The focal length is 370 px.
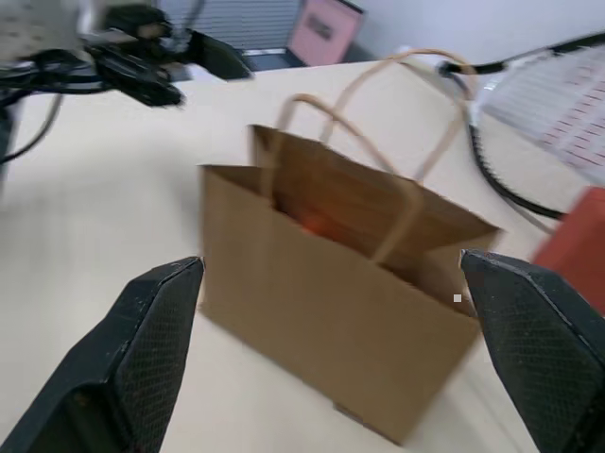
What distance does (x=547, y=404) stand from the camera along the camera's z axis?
0.07m

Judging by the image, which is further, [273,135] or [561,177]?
[561,177]

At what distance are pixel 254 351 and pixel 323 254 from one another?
0.14 m

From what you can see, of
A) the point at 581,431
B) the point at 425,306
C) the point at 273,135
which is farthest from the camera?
the point at 273,135

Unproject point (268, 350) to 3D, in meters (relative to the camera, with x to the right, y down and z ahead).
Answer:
(-0.022, 0.096, 0.288)

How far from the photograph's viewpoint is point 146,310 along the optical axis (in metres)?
0.07

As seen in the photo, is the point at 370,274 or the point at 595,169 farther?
the point at 595,169

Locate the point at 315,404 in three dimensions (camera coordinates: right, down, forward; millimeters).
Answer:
(14, 139, 289)

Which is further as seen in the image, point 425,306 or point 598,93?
point 598,93

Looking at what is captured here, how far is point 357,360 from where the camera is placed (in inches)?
9.60

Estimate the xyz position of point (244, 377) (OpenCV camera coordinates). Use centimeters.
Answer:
(-4.3, 12.2, 29.9)

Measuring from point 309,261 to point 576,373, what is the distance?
0.551 feet

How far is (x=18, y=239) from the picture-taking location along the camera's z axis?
1.193 feet

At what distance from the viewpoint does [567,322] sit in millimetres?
64

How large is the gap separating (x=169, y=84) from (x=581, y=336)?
0.25 meters

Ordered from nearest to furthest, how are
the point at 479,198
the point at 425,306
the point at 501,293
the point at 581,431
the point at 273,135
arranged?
the point at 581,431 < the point at 501,293 < the point at 425,306 < the point at 273,135 < the point at 479,198

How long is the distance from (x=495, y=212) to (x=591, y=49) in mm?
324

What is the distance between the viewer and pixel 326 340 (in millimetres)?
250

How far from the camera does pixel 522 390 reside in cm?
7.5

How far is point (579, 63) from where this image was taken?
23.06 inches

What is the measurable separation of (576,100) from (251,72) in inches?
22.96

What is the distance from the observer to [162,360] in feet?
0.24

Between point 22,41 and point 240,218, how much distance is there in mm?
230
